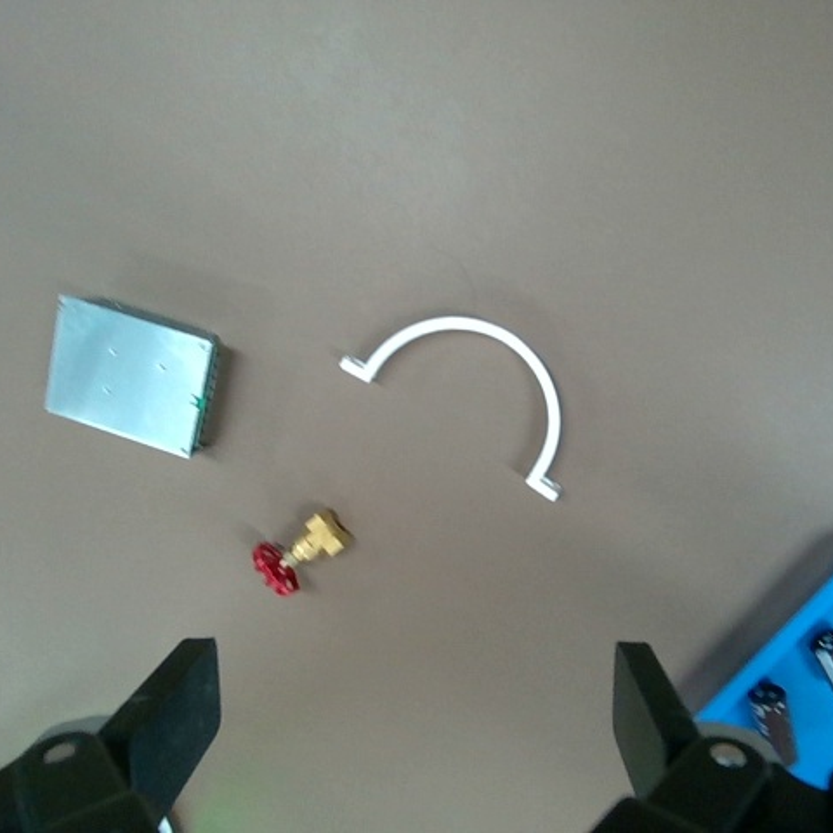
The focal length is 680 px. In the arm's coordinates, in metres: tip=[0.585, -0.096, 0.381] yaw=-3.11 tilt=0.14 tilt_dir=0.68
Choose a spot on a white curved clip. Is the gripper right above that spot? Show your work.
White curved clip: at (358, 368)
Where the gripper would land: (499, 417)
Gap right in the image ≈ -0.108 m
Gap up in the image ≈ 0.043 m
Image right, in the arm's axes = (cos(yaw), sin(yaw)) = (cos(-3.11), sin(-3.11)) = (-1.000, -0.032)
Image up, in the arm's axes = (-sin(yaw), cos(yaw)) = (0.032, -1.000)
Move = gap right × image right + gap up × image up = -0.108 × (-1.000, -0.032) + 0.043 × (0.032, -1.000) = (0.109, -0.040) m
Target = tip + move = (0.585, -0.096) + (0.109, -0.040) = (0.694, -0.136) m
Length of the move = √(0.109² + (-0.040)²) = 0.116 m
Lined up (within 0.02 m)? 0.116 ≥ 0.02, so no
